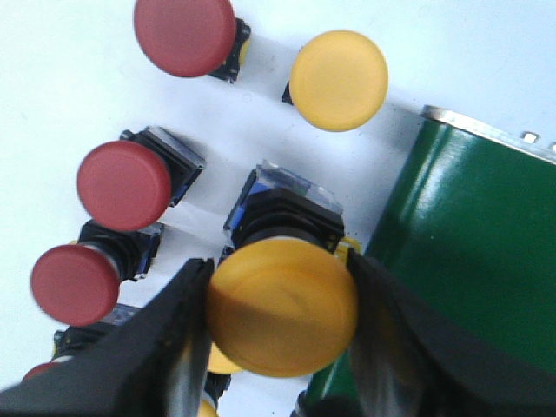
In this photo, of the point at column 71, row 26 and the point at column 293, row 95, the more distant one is the point at column 71, row 26.
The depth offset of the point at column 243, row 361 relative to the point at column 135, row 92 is -13.5 cm.
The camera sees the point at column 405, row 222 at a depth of 18.5 cm.
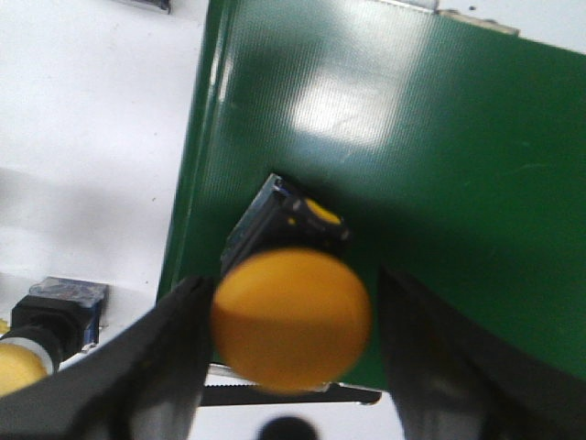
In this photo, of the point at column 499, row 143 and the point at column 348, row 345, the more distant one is the point at column 499, row 143.
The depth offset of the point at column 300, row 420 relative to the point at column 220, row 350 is 16.0 cm.
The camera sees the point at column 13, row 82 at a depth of 22.5 cm.
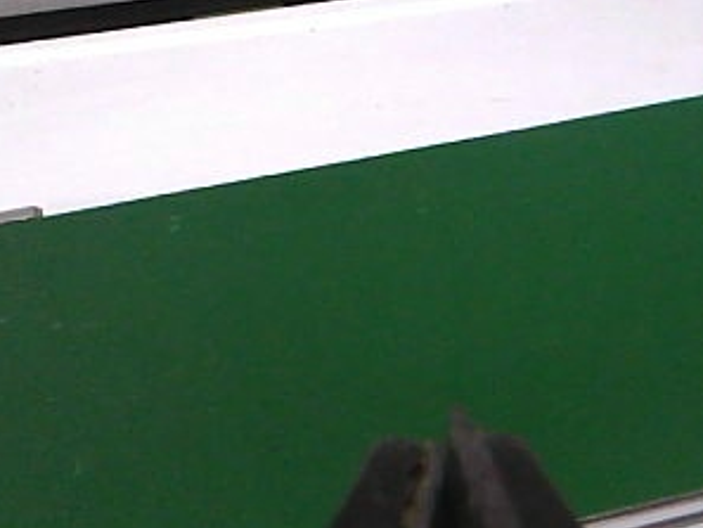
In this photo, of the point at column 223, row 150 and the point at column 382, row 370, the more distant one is the point at column 223, row 150.
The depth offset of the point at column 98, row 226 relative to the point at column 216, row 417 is 5.1 cm.
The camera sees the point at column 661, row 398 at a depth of 32.5 cm.
